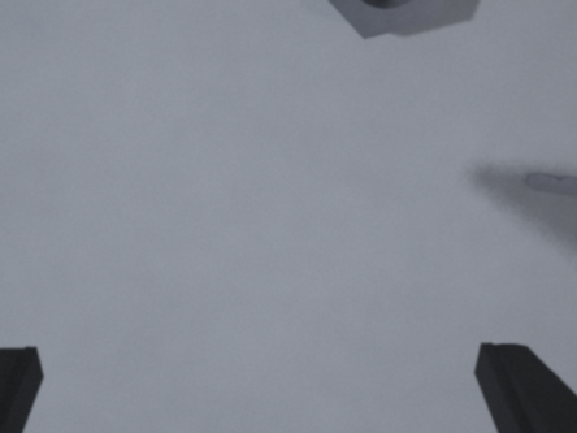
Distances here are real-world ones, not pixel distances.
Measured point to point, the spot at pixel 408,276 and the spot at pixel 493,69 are 86 millimeters apart.
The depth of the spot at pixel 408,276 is 262 millimeters.
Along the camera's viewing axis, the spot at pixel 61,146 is 232 millimeters out.
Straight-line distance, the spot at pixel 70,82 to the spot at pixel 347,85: 96 millimeters.
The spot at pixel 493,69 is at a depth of 223 millimeters.
